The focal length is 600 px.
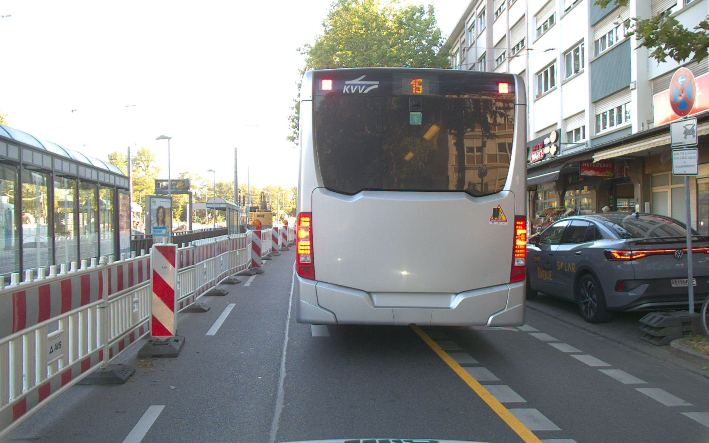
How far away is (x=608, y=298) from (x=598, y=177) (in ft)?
50.4

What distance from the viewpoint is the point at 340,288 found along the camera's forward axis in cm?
628

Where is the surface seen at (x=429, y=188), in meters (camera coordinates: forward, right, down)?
(6.26, 0.72, -0.30)

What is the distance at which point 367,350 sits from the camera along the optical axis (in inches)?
244

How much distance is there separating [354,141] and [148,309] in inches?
127

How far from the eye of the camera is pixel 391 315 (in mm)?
6269

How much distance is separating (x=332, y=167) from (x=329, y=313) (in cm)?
146

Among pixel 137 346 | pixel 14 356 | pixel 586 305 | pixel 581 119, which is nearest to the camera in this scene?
pixel 14 356

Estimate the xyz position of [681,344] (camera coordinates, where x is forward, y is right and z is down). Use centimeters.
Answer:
(693, 373, 140)

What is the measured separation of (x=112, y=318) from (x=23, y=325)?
2.76 metres

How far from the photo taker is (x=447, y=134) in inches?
249

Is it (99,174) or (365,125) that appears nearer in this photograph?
(365,125)

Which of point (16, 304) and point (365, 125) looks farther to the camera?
point (365, 125)

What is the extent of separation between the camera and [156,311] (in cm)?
688

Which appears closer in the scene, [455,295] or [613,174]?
[455,295]

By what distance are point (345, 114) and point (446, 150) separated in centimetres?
112

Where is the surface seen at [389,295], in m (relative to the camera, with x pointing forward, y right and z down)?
(6.32, 0.31, 0.78)

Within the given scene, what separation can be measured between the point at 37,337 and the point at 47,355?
0.21 meters

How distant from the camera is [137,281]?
6794 millimetres

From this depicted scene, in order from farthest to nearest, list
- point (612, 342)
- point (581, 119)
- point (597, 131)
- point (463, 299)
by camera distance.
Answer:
point (581, 119), point (597, 131), point (612, 342), point (463, 299)

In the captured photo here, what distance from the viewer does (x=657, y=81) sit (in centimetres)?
1914

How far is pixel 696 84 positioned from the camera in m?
7.31

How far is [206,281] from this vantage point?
36.3 ft
